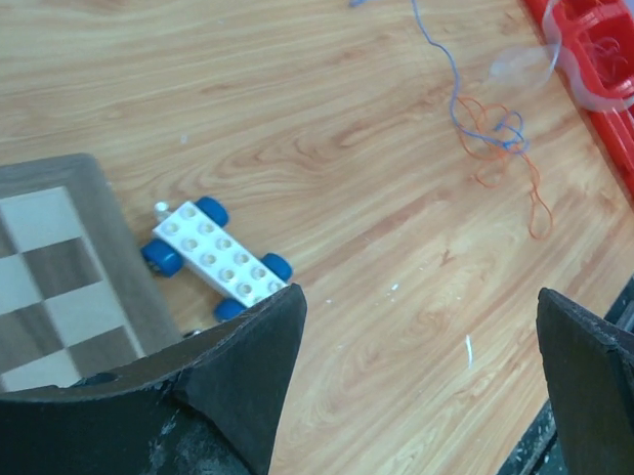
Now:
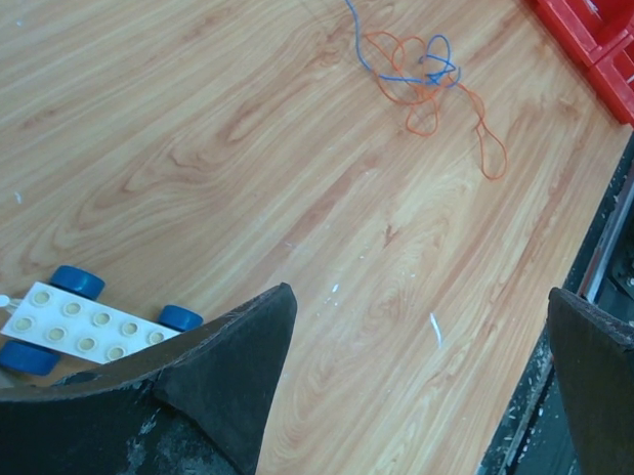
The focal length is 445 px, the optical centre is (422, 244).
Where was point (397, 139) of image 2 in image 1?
[466, 183]
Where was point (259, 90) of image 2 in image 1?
[371, 115]
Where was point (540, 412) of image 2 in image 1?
[545, 458]
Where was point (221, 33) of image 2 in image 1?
[353, 66]
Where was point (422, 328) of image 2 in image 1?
[458, 345]
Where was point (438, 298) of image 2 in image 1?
[476, 324]
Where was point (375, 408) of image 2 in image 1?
[406, 403]
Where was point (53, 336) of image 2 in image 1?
[188, 245]
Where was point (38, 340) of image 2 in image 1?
[177, 244]
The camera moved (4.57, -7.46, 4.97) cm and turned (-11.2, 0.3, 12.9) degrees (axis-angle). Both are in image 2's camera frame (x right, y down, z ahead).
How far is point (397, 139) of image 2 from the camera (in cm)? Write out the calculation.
In image 1: (466, 183)
Lens distortion: small
Without the rotation = (466, 183) rotated by (11.2, -0.3, -12.9) degrees = (440, 83)
Disparity in y = 83 - 139 = -56 px
Pixels from centre = 83 - 244 = -161 px
Depth = (focal length * move down - pixels from centre * move ahead) / disparity = (445 * (-7.46) - (-161) * 4.97) / (-56) = (-3319.7 - (-800.17)) / (-56) = -2519.53 / (-56) = 45.0 cm
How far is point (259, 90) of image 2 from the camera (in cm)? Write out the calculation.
In image 1: (371, 115)
Lens distortion: small
Without the rotation = (371, 115) rotated by (11.2, -0.3, -12.9) degrees = (325, 31)
Disparity in x = 325 - 259 = 66 px
Pixels from centre = 325 - 422 = -97 px
Depth = (focal length * move right - pixels from centre * move ahead) / disparity = (445 * 4.57 - (-97) * 4.97) / 66 = (2033.65 - (-482.09)) / 66 = 2515.74 / 66 = 38.1 cm
